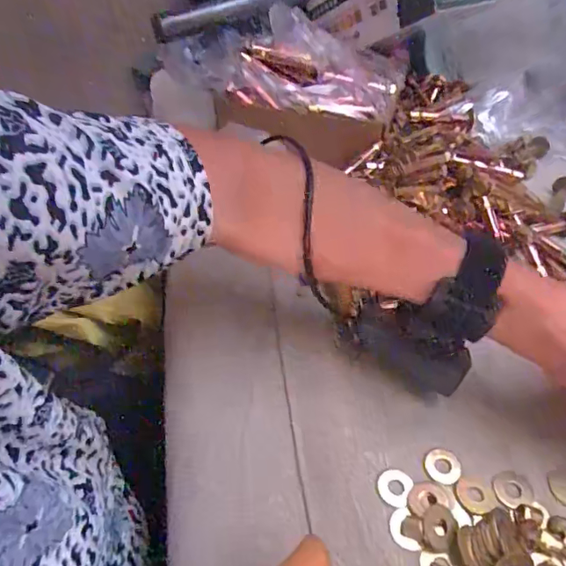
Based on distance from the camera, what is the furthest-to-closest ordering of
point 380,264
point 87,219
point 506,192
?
point 506,192
point 380,264
point 87,219

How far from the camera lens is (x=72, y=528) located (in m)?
0.26

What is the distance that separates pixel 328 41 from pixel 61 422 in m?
0.35

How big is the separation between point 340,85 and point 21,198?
0.30 meters

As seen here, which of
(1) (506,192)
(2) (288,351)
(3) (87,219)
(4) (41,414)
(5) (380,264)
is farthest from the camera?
(1) (506,192)

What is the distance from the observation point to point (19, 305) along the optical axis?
21.2 cm

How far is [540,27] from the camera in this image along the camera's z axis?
500 millimetres

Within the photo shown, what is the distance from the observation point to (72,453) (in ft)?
0.93

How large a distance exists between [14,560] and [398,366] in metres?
0.22

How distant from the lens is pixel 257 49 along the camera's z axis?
429mm

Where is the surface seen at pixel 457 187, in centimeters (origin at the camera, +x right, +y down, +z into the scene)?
(14.0, -7.7, 40.1)

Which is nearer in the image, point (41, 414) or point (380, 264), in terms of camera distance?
point (41, 414)

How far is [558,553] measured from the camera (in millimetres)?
253

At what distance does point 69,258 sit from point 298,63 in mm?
303

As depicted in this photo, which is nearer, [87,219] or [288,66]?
[87,219]

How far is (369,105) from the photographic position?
0.42 metres

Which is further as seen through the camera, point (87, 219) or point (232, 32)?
point (232, 32)

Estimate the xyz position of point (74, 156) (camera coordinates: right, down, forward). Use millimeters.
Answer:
(-83, -50, 199)

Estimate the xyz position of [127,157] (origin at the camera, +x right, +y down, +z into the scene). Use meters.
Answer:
(-0.069, -0.056, 0.222)

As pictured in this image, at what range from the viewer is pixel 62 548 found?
0.25m

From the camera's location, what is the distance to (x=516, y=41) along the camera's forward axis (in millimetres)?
512

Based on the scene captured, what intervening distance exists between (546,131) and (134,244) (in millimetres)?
424

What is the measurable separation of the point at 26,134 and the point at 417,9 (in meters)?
0.36
